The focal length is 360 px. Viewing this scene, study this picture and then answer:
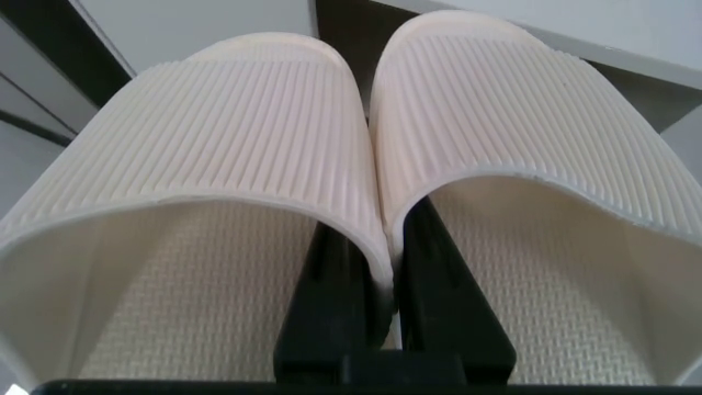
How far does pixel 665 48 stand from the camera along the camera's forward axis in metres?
0.331

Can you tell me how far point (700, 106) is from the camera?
37.3 cm

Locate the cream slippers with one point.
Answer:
(252, 121)
